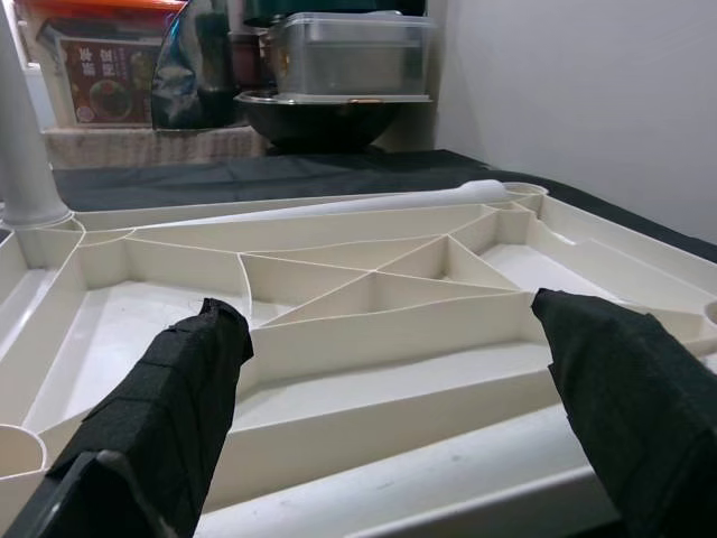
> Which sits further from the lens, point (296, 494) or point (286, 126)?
Point (286, 126).
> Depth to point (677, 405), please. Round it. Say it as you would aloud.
Six centimetres.
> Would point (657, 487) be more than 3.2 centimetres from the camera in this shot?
Yes.
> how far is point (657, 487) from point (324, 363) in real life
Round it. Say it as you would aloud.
Eighteen centimetres.
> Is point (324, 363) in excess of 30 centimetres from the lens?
No.
